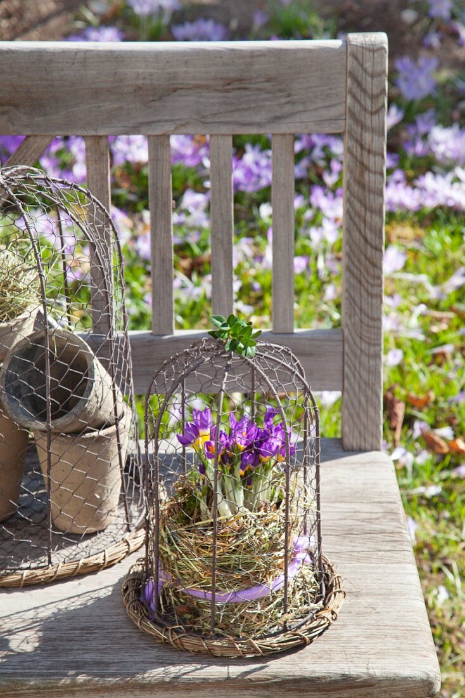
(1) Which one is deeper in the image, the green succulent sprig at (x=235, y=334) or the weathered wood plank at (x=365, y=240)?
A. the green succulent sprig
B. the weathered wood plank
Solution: B.
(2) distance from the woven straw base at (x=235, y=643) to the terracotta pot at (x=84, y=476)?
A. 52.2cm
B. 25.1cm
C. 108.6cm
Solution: B.
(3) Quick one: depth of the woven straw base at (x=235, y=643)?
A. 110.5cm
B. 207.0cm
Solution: A.
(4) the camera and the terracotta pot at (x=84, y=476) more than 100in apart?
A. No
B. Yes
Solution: A.
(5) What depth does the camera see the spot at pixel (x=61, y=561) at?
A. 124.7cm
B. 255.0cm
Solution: A.
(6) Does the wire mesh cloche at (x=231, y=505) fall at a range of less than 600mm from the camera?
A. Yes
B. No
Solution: B.
